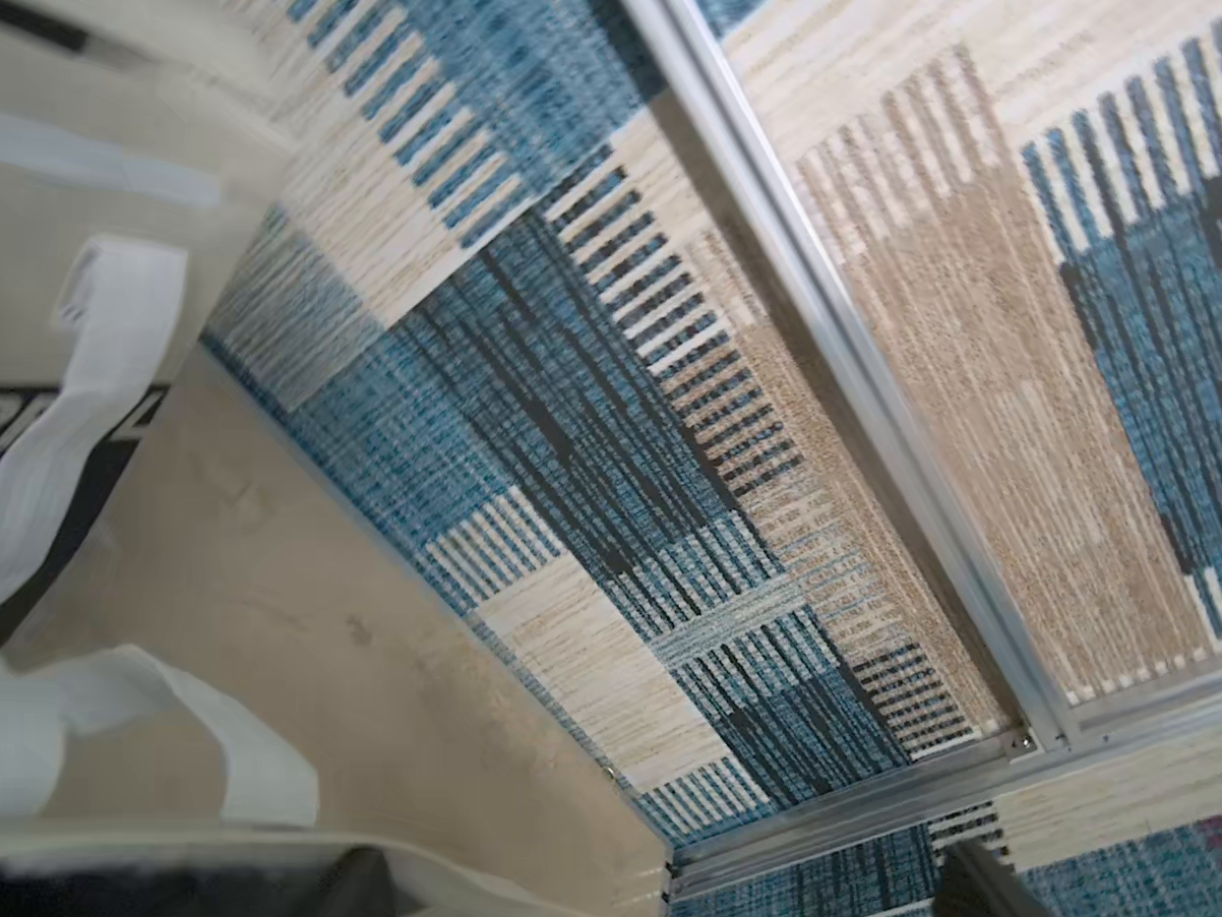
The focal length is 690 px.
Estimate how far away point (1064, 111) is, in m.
0.378
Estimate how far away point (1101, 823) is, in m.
0.533
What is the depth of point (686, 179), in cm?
42.9
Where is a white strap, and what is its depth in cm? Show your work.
Location: (129, 277)
Opposite edges: (5, 600), (146, 242)
Apparent size = √((146 − 5)² + (600 − 242)²) = 385 px
Real size ≈ 11.0 cm
Depth = focal length × real size / apparent size = 690 × 11.0 / 385 = 19.7 cm
